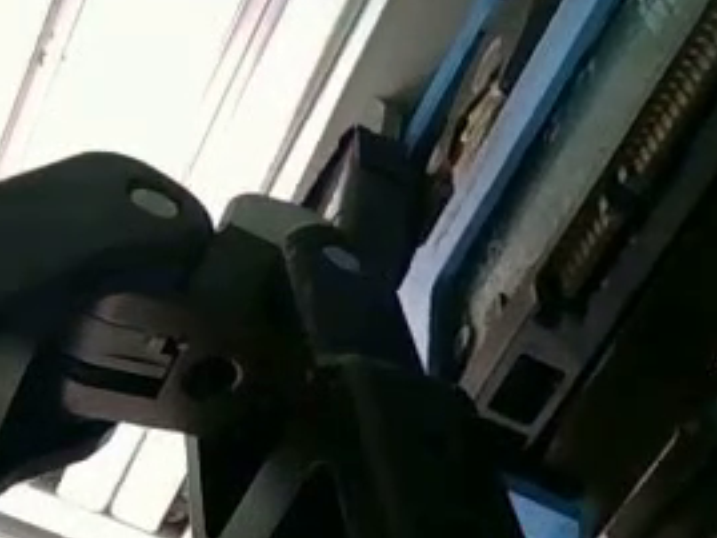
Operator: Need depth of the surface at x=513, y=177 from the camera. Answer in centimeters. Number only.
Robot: 13.5
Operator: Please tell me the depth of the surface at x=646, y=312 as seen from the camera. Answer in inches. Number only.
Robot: 4.0
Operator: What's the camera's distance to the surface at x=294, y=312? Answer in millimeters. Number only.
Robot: 107
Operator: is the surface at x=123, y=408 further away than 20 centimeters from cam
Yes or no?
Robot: No.
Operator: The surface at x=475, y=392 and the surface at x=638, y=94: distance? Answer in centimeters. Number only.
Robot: 3.5
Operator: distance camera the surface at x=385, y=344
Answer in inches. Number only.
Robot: 4.1
